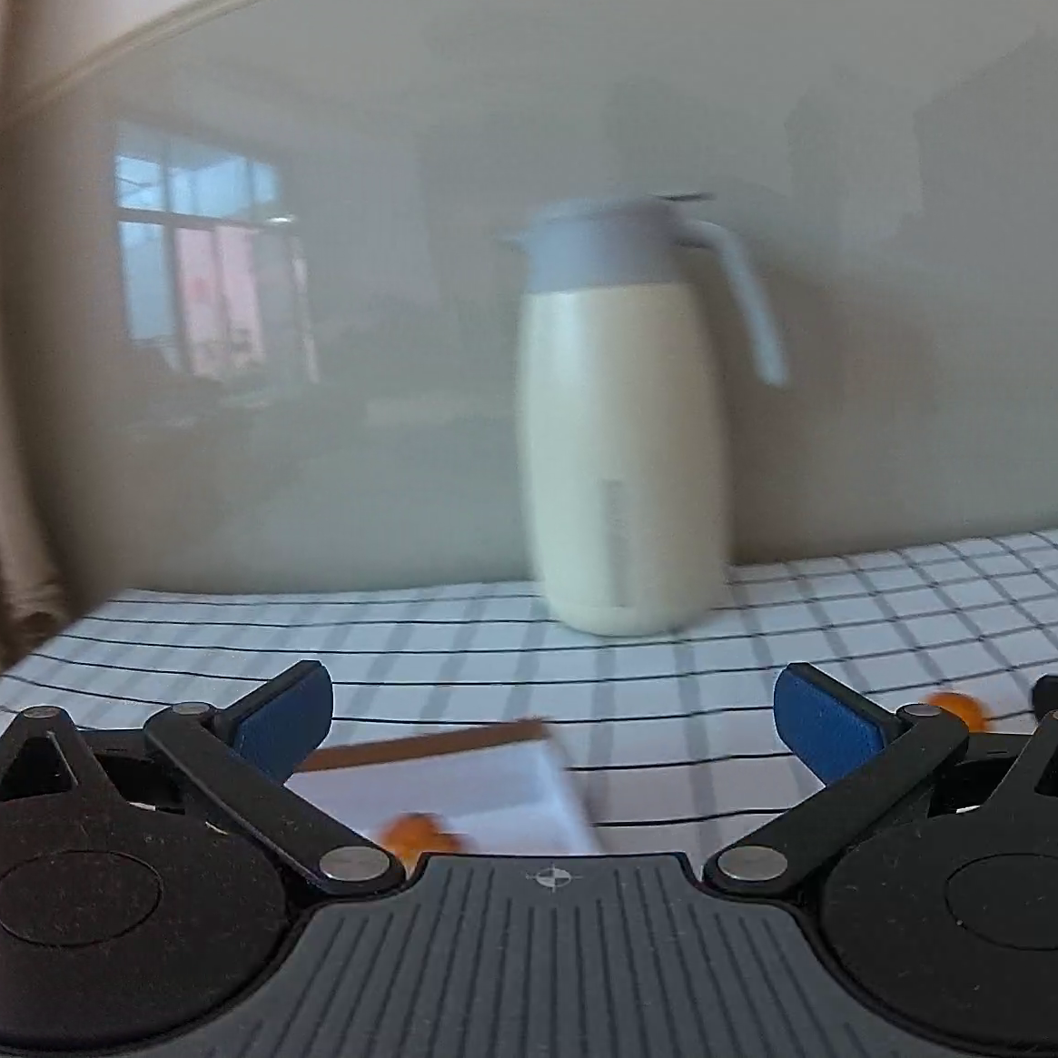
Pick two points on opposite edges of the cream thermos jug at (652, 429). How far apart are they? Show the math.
True size ≈ 26.9 cm
Opposite edges: (650, 196), (655, 632)
Size in the image = √((655 − 650)² + (632 − 196)²) = 436 px
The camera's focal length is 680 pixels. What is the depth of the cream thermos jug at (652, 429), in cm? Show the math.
Depth = focal length × true size ÷ size in the image = 680 × 26.9 ÷ 436 = 42.0 cm
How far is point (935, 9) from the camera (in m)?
0.389
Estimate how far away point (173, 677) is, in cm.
41.6
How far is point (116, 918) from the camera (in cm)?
4.5
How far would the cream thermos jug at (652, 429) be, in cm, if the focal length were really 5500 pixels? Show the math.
Depth = focal length × true size ÷ size in the image = 5500 × 26.9 ÷ 436 = 339.3 cm
